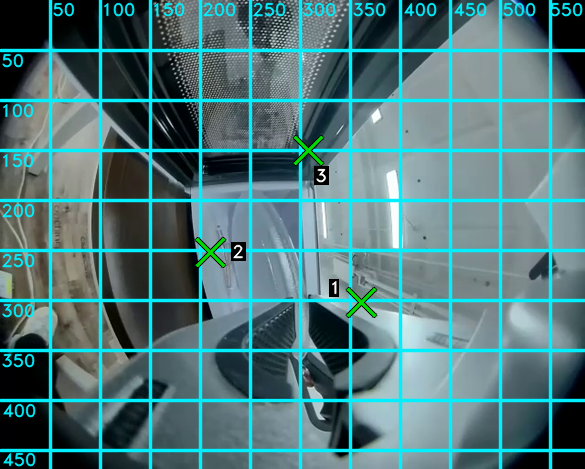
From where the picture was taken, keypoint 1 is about 293.9 centimetres away.
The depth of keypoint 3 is 18.6 centimetres.
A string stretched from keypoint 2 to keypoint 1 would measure 360.5 centimetres.
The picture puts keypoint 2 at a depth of 24.1 centimetres.
